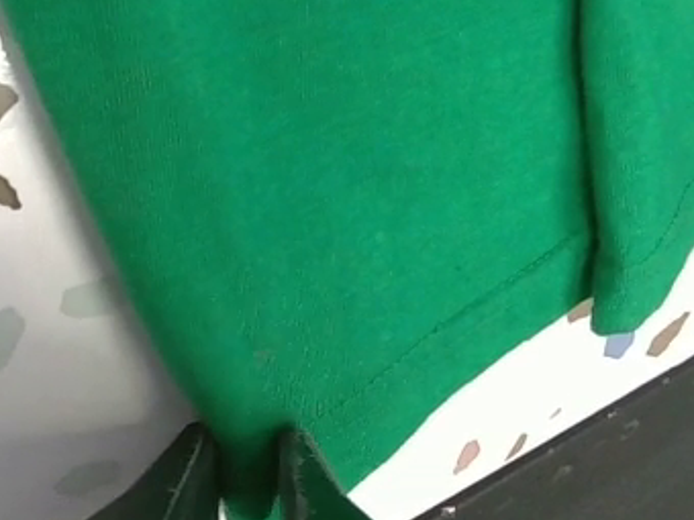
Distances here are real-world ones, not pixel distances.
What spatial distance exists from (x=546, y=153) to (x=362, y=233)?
46mm

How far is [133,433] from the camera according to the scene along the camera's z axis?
0.137 metres

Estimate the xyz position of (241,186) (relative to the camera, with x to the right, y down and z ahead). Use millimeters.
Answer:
(-16, -11, 123)

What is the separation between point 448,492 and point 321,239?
10.2 cm

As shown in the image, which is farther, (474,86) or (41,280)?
(474,86)

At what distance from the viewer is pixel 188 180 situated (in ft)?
0.378

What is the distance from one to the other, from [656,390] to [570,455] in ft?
0.129

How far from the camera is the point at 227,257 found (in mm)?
126

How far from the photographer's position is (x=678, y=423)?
274 mm

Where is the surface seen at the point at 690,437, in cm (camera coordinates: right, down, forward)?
(12.1, 6.3, 28.5)

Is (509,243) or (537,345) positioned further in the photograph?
(537,345)

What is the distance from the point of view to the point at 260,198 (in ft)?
0.416

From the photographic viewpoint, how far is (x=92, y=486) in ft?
0.447

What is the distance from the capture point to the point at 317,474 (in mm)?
114

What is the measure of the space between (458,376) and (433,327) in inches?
0.67

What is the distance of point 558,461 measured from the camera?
9.26 inches

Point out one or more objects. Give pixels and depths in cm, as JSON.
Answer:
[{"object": "green cloth", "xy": [319, 119], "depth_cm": 12.8}]

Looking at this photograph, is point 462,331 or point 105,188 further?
point 462,331
